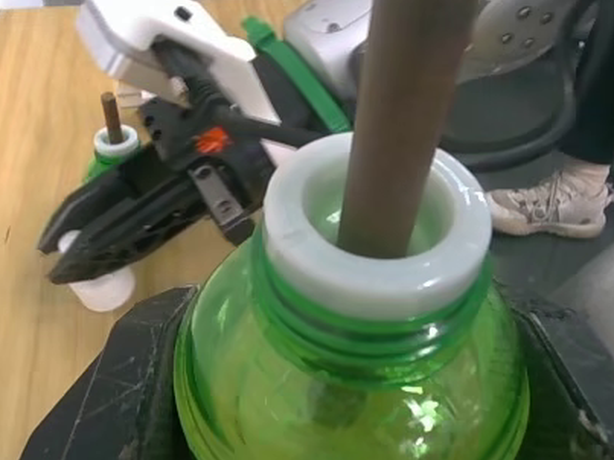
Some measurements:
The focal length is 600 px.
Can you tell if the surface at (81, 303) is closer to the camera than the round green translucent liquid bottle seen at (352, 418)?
No
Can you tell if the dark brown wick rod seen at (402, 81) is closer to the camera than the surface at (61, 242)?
Yes
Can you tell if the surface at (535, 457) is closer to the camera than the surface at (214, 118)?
Yes
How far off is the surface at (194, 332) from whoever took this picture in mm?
71 millimetres, roughly.
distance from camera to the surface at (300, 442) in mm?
65 millimetres, roughly.
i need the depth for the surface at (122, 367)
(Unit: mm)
About 68 millimetres.
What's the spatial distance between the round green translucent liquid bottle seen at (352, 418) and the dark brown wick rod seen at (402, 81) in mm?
I'd say 35 millimetres.
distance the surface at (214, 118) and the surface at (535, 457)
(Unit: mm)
Around 142 millimetres.
